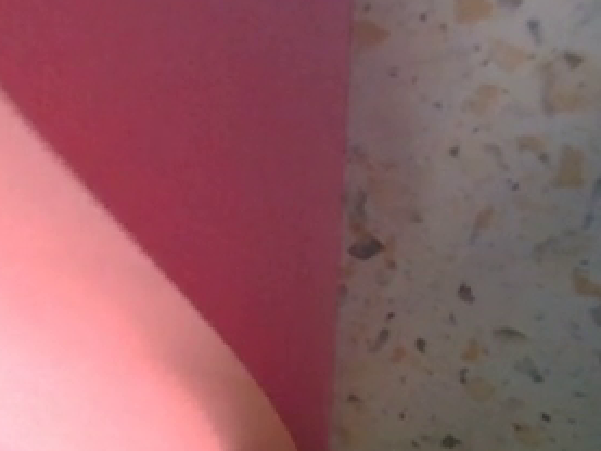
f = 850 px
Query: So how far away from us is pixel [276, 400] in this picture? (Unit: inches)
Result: The depth is 3.3 inches.
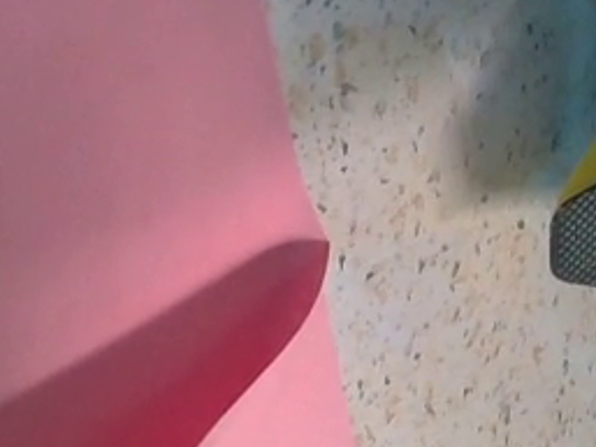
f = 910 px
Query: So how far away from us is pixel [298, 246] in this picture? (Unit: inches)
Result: The depth is 5.7 inches.
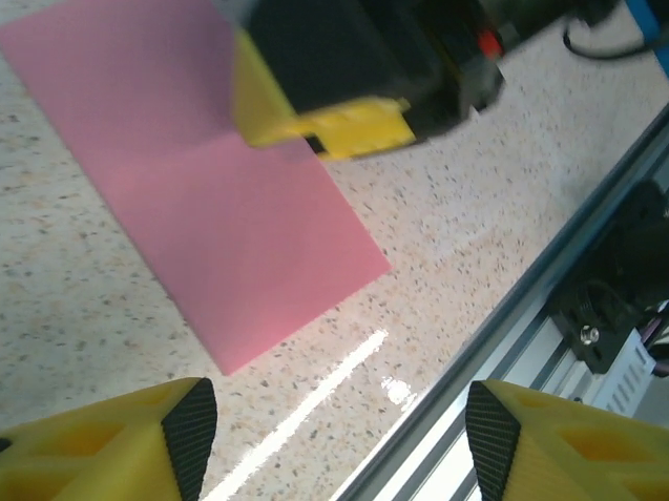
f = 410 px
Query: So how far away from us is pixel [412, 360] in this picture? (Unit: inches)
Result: The depth is 9.6 inches.
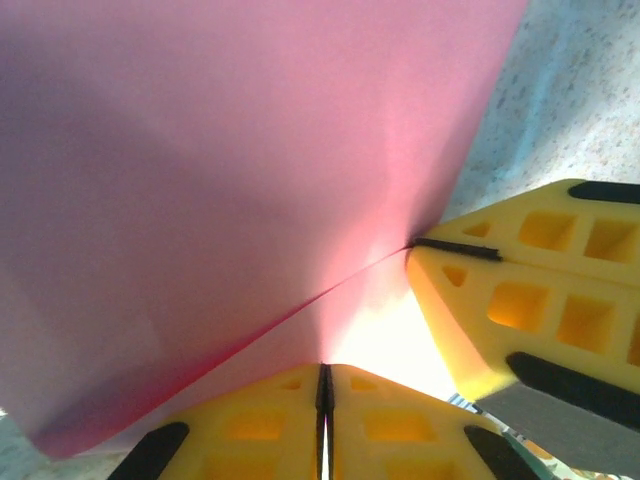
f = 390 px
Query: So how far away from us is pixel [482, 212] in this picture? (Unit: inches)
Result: The depth is 3.8 inches.
